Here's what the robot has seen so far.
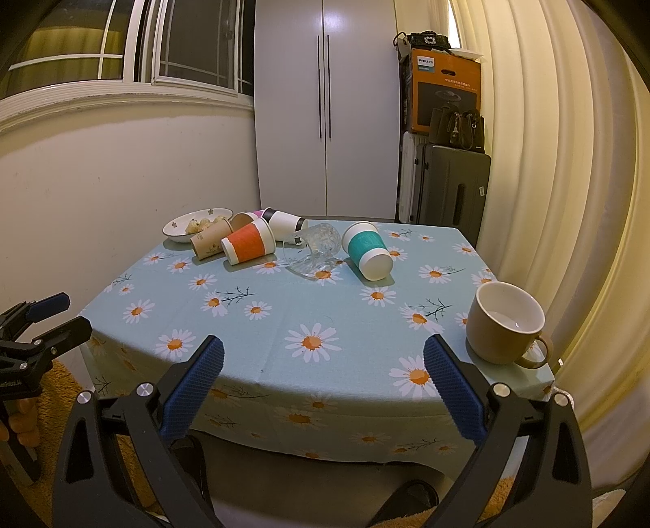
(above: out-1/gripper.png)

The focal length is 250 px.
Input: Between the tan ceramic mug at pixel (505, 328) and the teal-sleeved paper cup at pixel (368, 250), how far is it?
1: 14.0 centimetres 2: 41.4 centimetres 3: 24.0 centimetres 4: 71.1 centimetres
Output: 3
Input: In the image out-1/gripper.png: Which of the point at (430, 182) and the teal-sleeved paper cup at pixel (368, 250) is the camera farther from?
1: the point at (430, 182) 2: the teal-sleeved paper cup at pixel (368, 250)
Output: 1
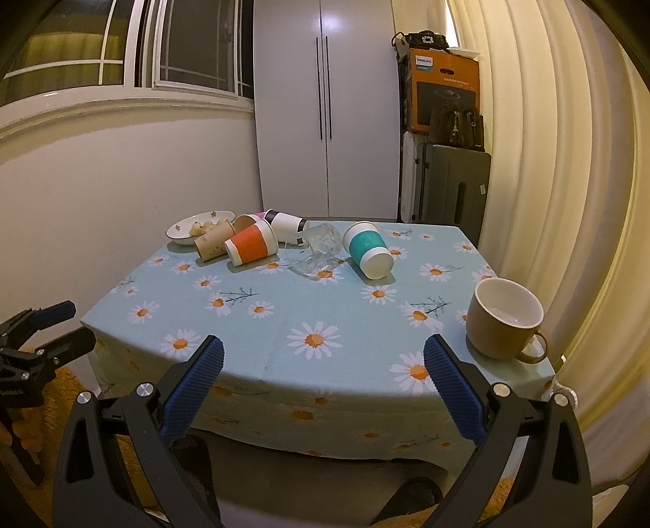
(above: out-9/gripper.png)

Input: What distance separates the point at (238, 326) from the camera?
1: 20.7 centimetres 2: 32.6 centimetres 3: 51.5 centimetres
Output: 2
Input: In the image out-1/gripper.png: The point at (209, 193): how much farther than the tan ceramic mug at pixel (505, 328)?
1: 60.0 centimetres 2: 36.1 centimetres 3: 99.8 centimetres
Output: 3
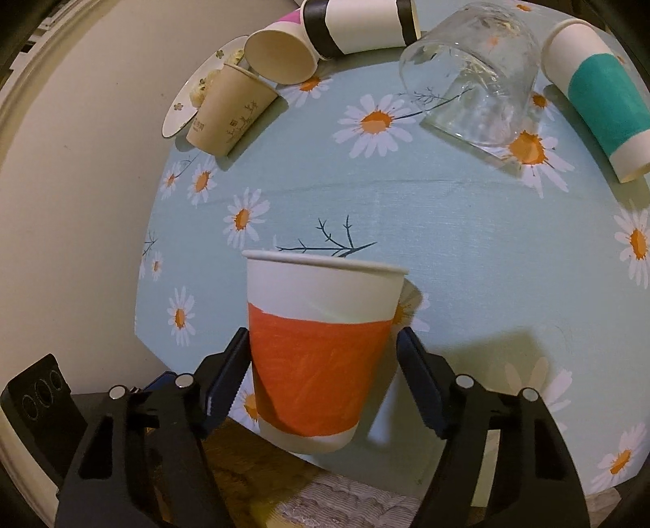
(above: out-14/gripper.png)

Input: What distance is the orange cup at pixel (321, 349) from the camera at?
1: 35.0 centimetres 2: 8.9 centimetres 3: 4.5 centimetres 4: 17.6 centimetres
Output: 2
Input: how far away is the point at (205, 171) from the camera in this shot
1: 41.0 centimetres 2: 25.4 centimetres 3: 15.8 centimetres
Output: 2
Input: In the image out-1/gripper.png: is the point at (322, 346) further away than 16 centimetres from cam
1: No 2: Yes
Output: 2
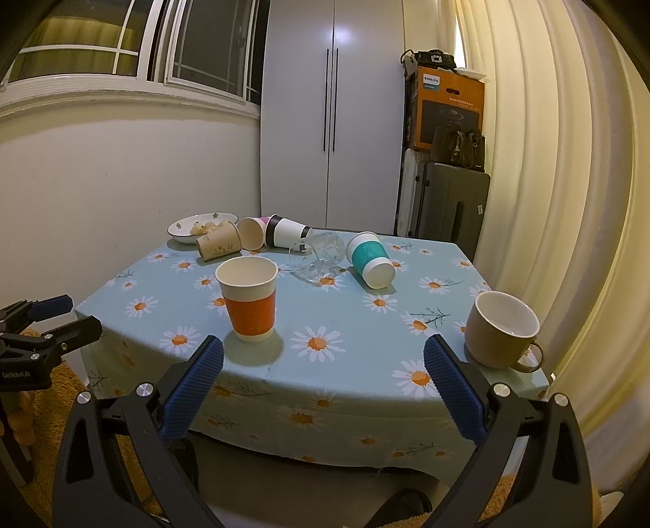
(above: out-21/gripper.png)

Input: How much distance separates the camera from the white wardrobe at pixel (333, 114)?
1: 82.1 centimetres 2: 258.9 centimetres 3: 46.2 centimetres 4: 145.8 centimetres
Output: 4
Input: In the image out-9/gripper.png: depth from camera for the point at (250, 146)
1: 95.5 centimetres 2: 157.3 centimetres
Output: 2
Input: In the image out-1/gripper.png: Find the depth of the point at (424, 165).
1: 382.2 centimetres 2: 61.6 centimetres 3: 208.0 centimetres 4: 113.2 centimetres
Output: 4
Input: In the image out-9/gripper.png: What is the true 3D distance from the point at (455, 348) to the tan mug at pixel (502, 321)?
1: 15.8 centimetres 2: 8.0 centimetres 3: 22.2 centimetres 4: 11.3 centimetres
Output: 2
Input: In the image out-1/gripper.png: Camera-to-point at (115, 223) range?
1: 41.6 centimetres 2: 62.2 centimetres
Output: 2
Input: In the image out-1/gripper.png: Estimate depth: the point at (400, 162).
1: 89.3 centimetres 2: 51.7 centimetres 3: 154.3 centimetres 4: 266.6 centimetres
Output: 3
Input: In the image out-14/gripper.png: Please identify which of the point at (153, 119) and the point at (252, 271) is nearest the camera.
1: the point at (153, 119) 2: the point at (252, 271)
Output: 2
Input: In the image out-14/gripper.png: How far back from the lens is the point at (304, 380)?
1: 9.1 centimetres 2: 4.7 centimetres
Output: 1
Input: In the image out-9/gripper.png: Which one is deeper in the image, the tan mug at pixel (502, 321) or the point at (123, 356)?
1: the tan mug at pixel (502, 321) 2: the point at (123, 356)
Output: 2
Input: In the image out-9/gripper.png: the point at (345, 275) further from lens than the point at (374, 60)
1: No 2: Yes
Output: 1
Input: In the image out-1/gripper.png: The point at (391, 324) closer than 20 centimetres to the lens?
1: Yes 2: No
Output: 2
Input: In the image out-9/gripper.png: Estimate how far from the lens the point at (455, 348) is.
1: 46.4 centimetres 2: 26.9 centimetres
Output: 2
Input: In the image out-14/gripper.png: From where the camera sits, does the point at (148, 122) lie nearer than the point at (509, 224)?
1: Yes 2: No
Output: 2
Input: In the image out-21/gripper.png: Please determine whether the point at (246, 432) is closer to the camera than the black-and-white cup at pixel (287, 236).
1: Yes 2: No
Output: 1
